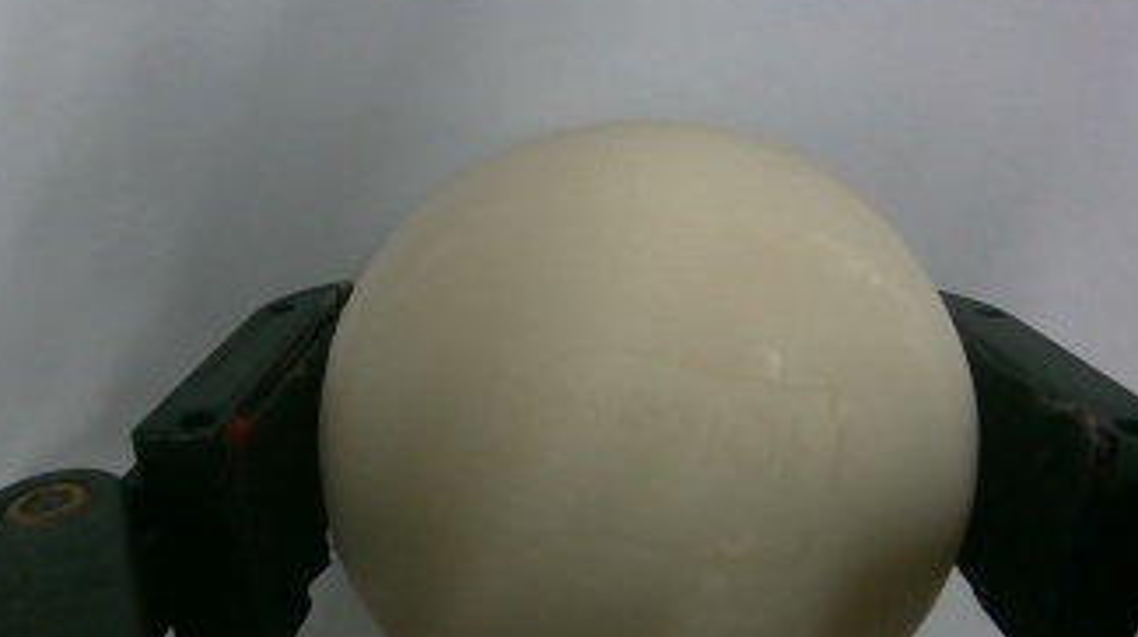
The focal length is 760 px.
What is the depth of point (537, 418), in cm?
7.1
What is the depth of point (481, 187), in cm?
7.6
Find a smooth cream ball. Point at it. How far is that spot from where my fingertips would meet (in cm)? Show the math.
Where the fingertips would meet: pixel (618, 362), depth: about 11.4 cm
Smooth cream ball: pixel (649, 407), depth: about 7.0 cm
Forward = object depth - fingertip depth = 7.0 - 11.4 = -4.4 cm
Right of the fingertips: about -0.1 cm
Down from the fingertips: about 0.1 cm
Straight-line distance = sqrt(forward^2 + right^2 + down^2) = sqrt((-4.4)^2 + (-0.1)^2 + 0.1^2) = 4.4 cm
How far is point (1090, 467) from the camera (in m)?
0.068
